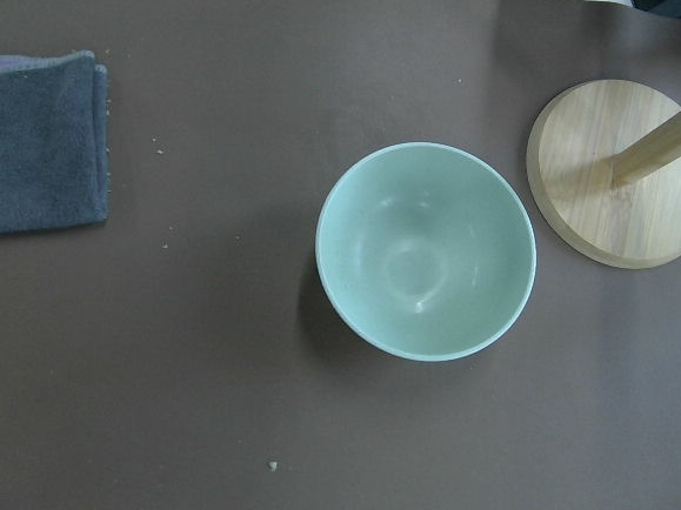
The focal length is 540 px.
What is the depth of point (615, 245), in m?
0.393
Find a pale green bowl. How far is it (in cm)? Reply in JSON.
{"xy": [427, 246], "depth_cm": 37.2}
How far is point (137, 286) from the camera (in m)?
0.354
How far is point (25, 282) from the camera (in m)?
0.345
